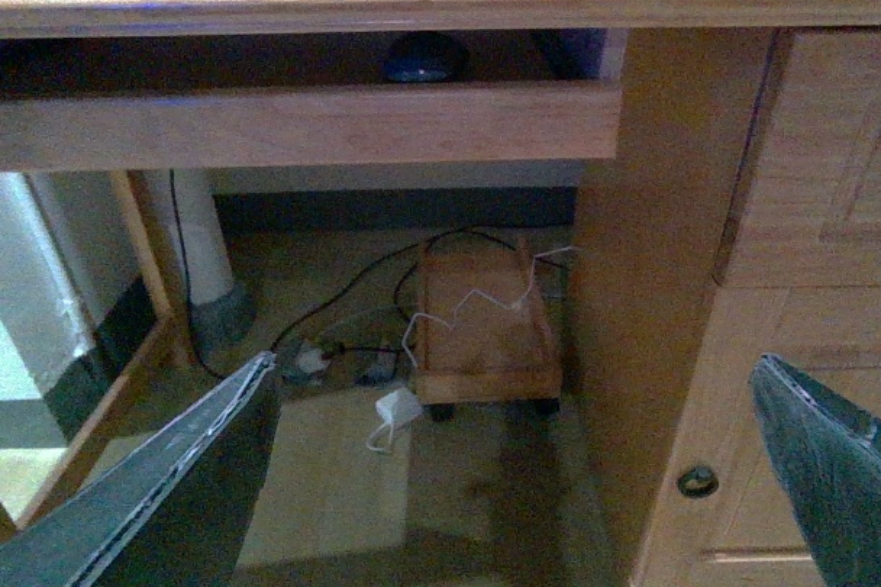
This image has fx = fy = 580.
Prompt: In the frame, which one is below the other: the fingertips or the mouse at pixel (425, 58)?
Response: The fingertips appear below the mouse at pixel (425, 58) in the frame.

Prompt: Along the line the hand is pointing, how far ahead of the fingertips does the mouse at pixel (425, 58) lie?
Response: That'd be 29.8 centimeters.

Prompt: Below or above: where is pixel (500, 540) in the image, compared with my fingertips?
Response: In the image, pixel (500, 540) is below the fingertips.

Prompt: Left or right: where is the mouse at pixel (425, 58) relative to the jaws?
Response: Left, no doubt.

